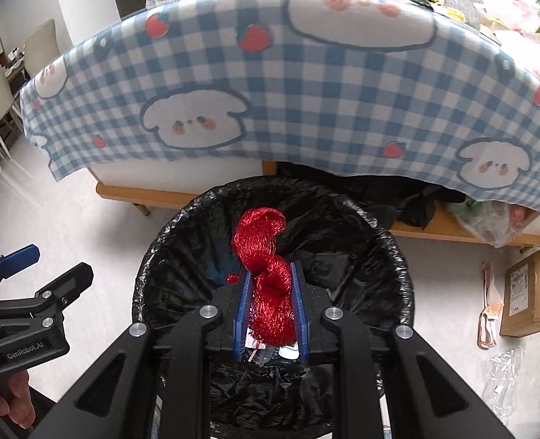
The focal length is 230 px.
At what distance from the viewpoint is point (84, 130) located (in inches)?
8.77

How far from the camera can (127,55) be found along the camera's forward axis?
0.14 metres

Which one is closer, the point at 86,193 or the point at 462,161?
the point at 462,161

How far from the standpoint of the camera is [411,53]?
0.11 metres

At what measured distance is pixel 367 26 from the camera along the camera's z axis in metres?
0.10

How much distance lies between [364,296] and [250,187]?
0.629 ft

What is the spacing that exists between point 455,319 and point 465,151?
1.459 feet

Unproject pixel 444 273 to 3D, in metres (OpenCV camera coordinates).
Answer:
(0.425, 0.136, 0.435)

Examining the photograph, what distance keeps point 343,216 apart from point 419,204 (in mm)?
163

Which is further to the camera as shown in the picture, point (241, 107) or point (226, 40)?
point (241, 107)

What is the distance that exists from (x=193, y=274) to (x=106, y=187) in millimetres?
317

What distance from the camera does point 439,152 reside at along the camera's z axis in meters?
0.18

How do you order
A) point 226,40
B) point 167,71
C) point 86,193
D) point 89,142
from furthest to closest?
point 86,193 > point 89,142 > point 167,71 > point 226,40

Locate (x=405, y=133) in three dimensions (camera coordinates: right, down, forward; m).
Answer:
(0.121, -0.076, 0.171)

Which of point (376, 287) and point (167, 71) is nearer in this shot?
point (167, 71)

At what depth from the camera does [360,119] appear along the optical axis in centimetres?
17.3

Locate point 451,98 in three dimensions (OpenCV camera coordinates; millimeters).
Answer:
(148, -97, 125)

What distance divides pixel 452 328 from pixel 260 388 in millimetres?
459

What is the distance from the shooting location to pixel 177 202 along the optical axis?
0.39 metres

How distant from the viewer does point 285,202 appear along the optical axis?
0.28 metres

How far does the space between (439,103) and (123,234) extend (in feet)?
2.28

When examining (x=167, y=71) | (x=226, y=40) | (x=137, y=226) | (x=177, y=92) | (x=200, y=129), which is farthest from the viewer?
(x=137, y=226)

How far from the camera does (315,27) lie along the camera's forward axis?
0.368 ft
